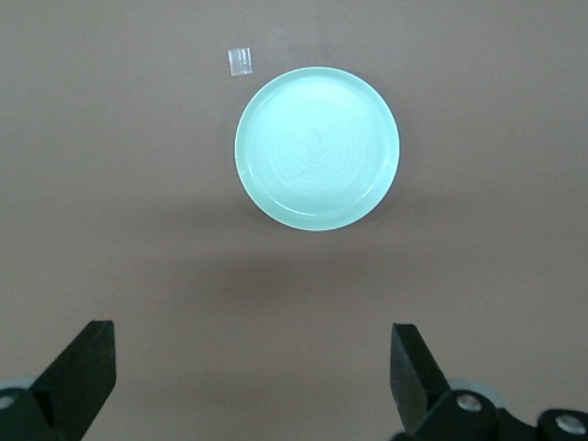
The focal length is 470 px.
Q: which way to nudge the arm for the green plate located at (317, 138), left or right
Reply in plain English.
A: I'd say right.
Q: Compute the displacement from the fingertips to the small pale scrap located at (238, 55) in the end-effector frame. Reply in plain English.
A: The move is 1.7 in left, 5.7 in up and 15.2 in forward.
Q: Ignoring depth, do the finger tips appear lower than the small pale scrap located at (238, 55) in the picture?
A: Yes.
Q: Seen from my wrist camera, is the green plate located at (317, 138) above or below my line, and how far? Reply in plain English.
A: About 2.0 in up.
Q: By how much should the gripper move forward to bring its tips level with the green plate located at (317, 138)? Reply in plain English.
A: Roughly 15.0 in ahead of the tips.
